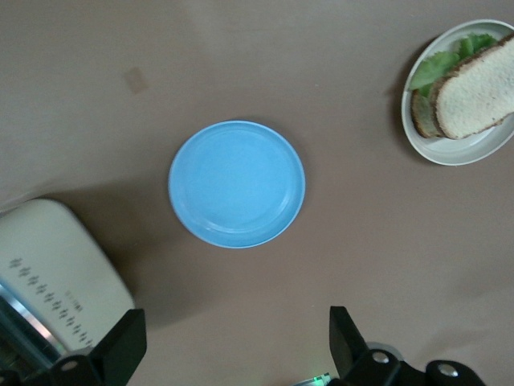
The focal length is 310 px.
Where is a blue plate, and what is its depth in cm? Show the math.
Position in the image: (238, 183)
Edges: (168, 184), (305, 184)
Apparent size = 305 - 168 = 137 px
True size: about 20.2 cm
Distance = focal length * true size / apparent size = 310 * 20.2 / 137 = 45.7 cm
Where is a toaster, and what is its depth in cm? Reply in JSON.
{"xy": [55, 273], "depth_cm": 37.8}
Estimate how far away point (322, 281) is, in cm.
56.1
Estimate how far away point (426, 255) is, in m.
0.561
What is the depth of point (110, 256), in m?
0.506
